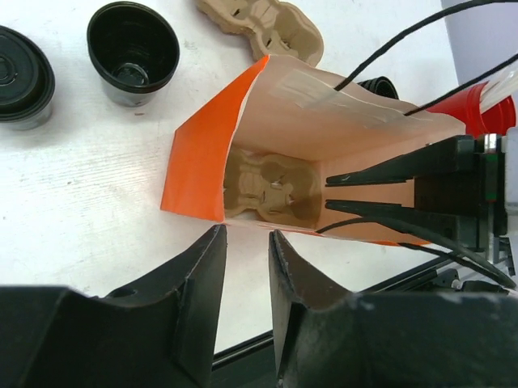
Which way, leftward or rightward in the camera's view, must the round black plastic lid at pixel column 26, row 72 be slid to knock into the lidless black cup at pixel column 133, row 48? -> Rightward
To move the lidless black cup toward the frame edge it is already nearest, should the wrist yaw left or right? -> Right
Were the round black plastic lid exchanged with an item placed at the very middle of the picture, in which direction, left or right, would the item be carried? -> Left
